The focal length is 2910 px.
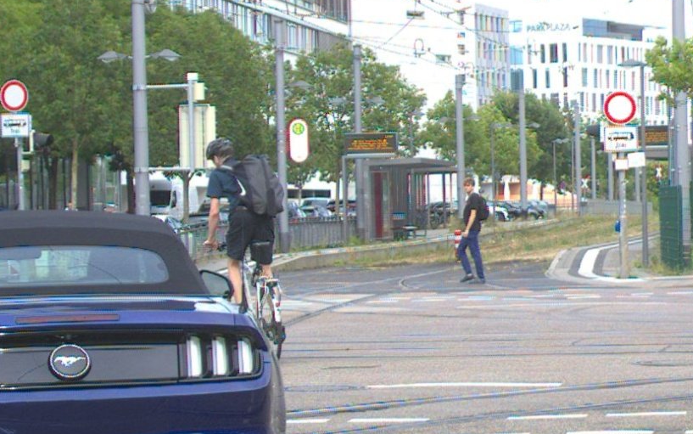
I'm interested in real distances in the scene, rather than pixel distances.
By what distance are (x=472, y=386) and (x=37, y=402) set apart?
1042 centimetres

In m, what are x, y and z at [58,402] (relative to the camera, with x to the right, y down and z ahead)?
(-1.06, 0.68, 10.75)

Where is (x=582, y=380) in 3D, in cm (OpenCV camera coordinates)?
(173, 119, 2129)

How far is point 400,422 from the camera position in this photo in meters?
17.8

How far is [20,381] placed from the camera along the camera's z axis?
10.8m

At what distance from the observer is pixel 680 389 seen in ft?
65.7

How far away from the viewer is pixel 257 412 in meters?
11.0

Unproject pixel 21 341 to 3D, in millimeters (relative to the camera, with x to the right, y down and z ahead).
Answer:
(-1197, 457, 10777)

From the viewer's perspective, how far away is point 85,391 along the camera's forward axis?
10.8 m

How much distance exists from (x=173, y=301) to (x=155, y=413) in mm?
720

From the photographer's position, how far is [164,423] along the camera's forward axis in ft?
35.8

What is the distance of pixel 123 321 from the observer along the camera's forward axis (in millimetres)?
10941

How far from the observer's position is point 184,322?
36.0 ft

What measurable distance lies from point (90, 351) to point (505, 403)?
27.8ft

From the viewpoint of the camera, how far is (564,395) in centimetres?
1970
